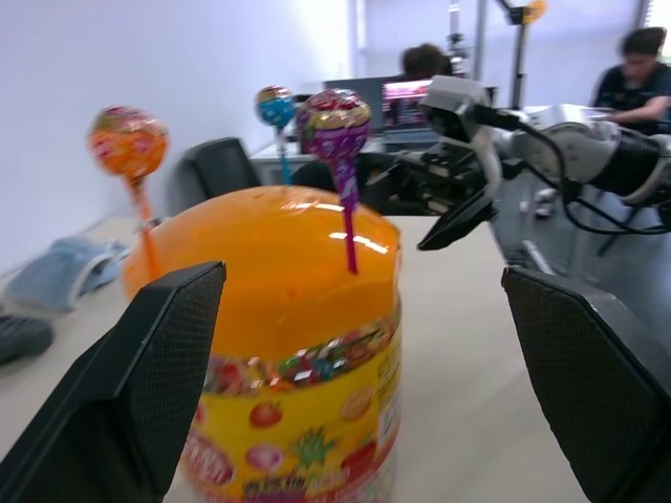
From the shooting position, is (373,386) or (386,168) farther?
(386,168)

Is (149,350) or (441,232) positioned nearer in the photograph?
(149,350)

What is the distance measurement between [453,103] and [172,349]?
308 millimetres

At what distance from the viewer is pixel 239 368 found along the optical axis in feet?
0.58

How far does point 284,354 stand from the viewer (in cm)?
17.4

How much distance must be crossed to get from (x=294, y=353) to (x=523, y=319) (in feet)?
0.34

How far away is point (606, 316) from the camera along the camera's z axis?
6.9 cm

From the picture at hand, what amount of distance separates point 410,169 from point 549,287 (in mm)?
304

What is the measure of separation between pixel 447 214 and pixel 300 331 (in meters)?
0.20

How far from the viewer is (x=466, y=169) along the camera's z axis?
0.35m

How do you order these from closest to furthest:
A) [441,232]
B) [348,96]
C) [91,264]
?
[348,96], [441,232], [91,264]

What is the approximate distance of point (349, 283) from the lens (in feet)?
0.58

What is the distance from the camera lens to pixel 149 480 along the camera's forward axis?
65mm

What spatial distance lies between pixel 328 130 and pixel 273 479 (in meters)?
0.17

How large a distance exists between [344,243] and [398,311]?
0.150 ft

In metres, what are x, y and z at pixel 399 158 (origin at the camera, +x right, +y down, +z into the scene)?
(0.059, -0.087, 0.381)

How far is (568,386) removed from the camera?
0.248 ft

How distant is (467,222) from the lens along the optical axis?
1.079ft

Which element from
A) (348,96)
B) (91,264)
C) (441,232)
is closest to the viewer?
(348,96)

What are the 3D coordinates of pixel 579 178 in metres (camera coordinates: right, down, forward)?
(0.213, -0.066, 0.360)

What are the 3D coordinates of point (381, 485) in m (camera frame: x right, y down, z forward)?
(0.027, 0.139, 0.248)

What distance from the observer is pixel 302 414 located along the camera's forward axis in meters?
0.18

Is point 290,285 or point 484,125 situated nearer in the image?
point 290,285
